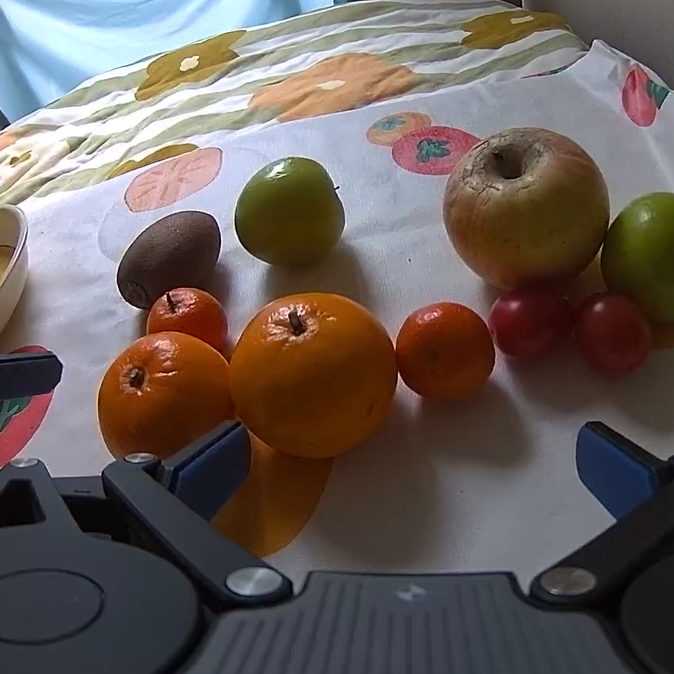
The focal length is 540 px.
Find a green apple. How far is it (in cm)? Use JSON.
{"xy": [287, 210], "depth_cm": 24.3}
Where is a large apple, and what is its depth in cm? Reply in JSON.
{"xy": [526, 197], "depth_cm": 19.7}
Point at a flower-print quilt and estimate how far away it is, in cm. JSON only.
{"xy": [339, 59], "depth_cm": 94.7}
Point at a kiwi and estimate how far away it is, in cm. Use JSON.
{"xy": [172, 252], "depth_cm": 24.5}
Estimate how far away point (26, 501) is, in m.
0.071
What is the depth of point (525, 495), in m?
0.173
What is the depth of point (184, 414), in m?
0.172
